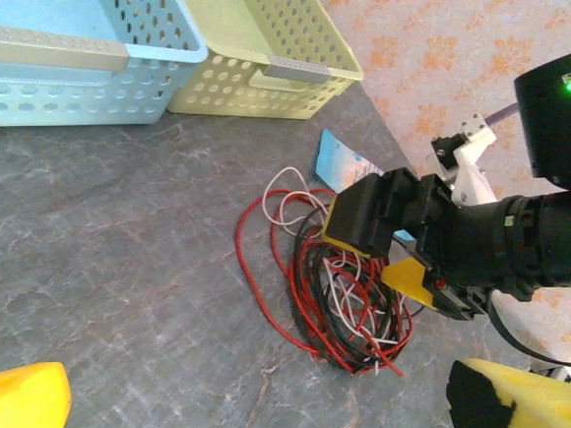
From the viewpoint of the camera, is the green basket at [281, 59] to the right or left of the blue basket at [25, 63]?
right

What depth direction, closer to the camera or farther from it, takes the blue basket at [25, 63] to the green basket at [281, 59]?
farther

